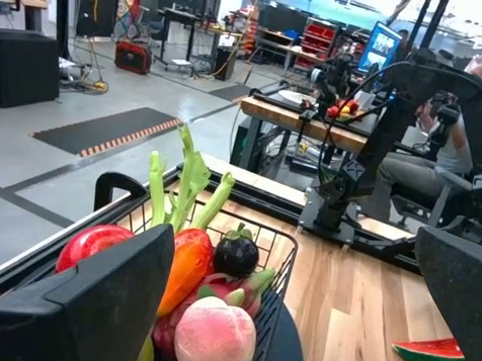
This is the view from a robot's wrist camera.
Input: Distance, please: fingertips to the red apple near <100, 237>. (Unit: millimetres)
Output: 261 mm
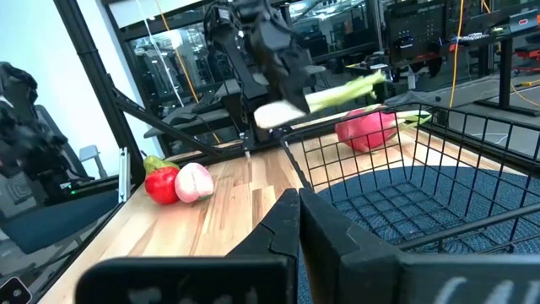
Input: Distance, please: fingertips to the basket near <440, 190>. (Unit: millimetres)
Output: 375 mm
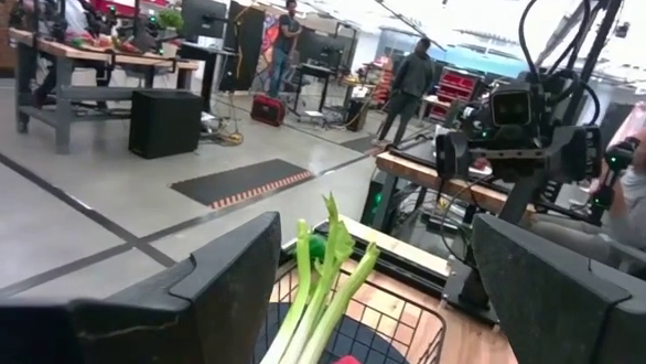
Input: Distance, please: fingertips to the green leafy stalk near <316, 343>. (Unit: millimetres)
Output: 386 mm
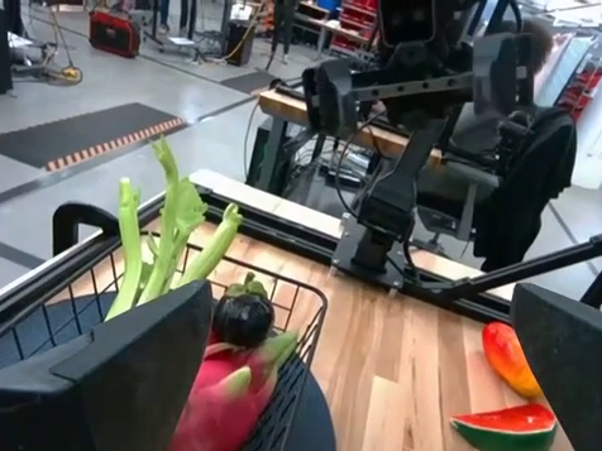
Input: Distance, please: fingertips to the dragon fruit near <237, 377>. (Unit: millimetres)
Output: 291 mm
